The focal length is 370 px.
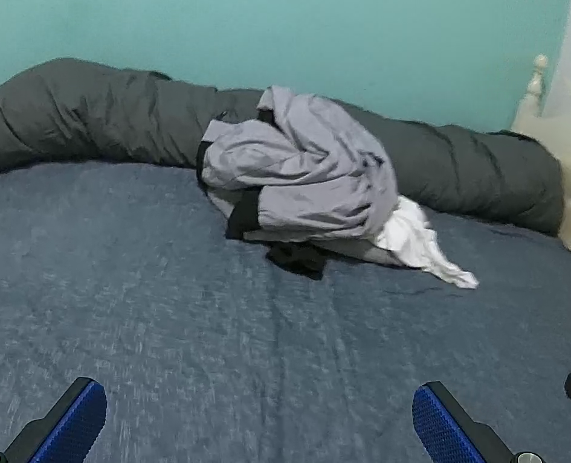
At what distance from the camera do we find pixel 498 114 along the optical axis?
1145 millimetres

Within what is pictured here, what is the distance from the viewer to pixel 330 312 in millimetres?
533

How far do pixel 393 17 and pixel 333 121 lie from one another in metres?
0.521

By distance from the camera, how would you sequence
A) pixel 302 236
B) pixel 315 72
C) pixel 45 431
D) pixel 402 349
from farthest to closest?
1. pixel 315 72
2. pixel 302 236
3. pixel 402 349
4. pixel 45 431

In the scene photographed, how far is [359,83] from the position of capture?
1.092 metres

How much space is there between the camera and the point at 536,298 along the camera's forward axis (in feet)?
2.210

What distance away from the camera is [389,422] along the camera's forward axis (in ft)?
1.265

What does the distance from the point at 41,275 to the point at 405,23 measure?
1159 mm

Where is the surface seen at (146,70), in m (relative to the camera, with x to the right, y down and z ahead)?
(-0.379, -0.462, 0.926)

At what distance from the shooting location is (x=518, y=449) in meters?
0.366

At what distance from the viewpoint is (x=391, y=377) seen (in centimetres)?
44.8

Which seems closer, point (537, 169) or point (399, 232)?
point (399, 232)

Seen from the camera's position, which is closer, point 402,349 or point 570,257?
point 402,349

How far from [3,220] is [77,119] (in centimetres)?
28.3

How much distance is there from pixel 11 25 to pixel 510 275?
5.212ft

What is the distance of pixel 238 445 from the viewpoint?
328 mm

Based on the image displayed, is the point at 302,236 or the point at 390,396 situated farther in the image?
the point at 302,236

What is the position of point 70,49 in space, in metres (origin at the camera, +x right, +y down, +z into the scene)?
(-0.646, -0.590, 0.913)

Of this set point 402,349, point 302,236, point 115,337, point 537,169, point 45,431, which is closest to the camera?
point 45,431

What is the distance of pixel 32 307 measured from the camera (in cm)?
40.9

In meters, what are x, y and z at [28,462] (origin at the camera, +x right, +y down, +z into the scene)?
(-0.056, 0.050, 0.055)

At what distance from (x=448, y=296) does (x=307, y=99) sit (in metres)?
0.530

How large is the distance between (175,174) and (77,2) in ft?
2.294
